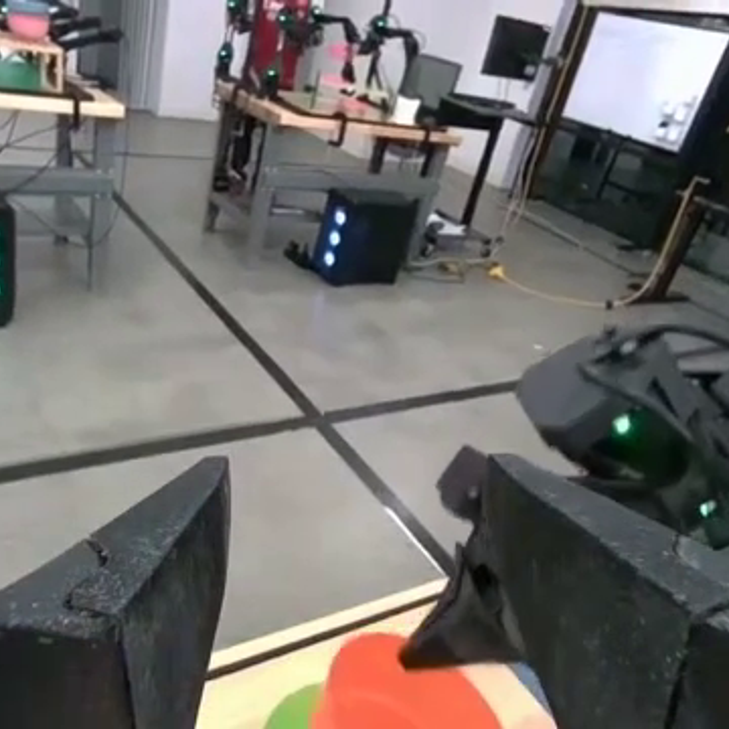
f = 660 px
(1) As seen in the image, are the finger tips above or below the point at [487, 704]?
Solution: Above
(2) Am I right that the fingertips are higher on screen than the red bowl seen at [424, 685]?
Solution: Yes
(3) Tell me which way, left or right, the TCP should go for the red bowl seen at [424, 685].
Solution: Right
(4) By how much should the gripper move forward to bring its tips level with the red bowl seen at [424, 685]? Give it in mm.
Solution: 216 millimeters
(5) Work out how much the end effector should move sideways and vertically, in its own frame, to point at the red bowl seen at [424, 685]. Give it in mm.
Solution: Right 67 millimeters; down 264 millimeters
